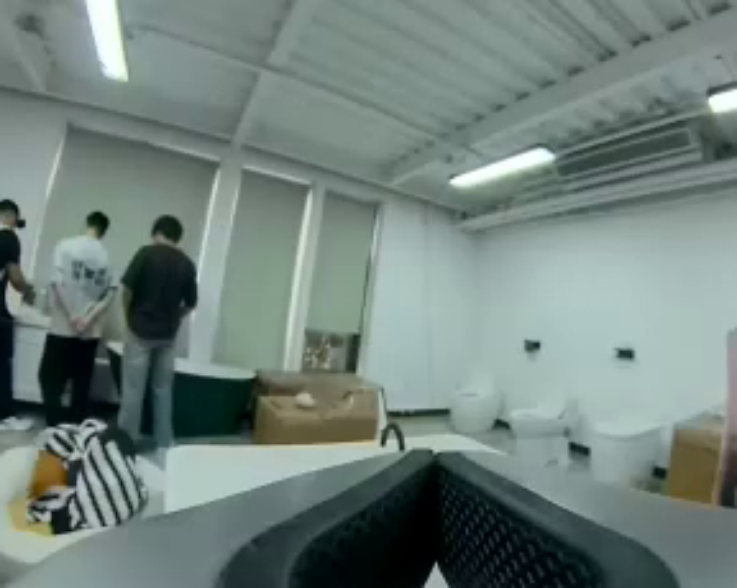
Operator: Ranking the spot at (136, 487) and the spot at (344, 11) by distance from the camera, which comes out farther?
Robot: The spot at (344, 11) lies farther out.
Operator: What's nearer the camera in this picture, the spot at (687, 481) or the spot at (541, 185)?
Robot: the spot at (687, 481)
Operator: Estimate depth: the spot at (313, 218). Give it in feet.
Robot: Somewhere near 13.3 ft.
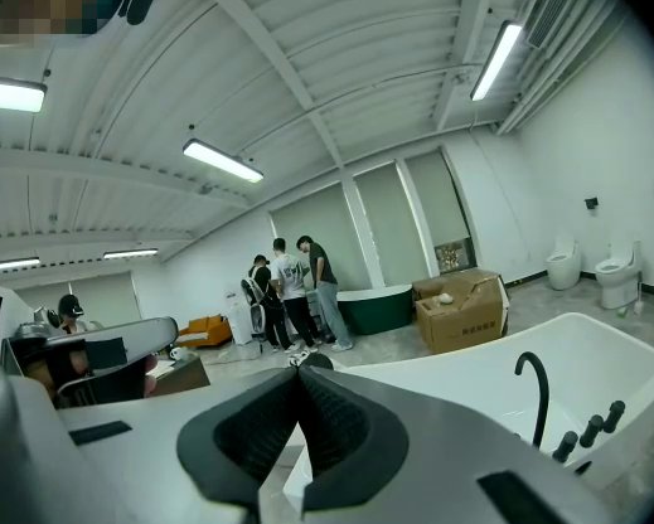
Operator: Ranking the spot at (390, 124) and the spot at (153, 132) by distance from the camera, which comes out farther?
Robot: The spot at (390, 124) lies farther out.
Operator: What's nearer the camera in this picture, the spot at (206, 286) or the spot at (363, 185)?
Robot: the spot at (363, 185)
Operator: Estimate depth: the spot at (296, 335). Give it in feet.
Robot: Somewhere near 9.8 ft.
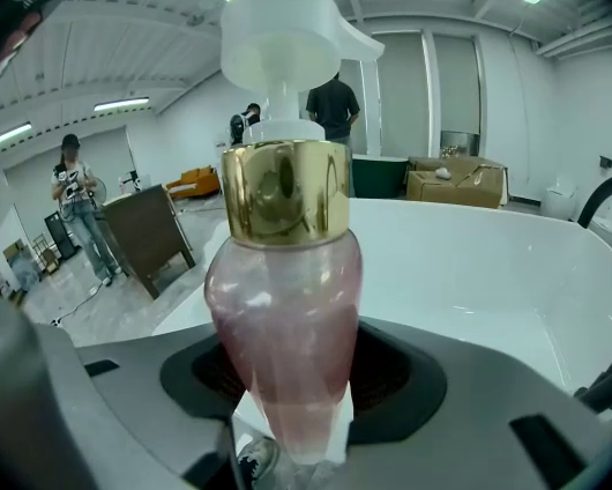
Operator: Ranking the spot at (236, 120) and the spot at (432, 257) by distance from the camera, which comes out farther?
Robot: The spot at (236, 120) lies farther out.
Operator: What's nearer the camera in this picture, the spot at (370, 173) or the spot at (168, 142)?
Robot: the spot at (370, 173)
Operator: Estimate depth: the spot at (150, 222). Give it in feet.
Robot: Somewhere near 3.1 ft.
